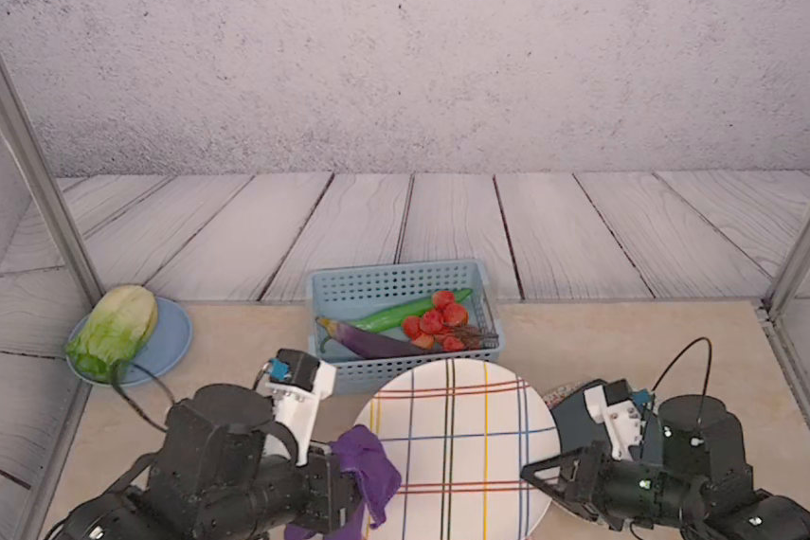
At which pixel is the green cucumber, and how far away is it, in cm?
(383, 321), 118.4 cm
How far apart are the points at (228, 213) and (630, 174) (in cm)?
62.6
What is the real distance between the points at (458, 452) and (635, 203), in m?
0.557
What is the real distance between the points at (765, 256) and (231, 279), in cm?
90.9
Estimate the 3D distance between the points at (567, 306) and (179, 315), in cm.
66.2
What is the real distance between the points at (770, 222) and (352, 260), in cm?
68.1
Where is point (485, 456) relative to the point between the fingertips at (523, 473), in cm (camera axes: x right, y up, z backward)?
-3.8, 1.5, -2.3
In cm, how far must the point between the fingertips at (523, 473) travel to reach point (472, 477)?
5.7
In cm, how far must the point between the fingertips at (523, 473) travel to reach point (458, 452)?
8.0
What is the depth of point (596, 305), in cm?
124.9
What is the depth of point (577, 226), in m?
1.153
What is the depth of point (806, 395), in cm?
116.4
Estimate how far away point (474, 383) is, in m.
0.849
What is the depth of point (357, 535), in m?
0.798
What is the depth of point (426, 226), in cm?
115.1
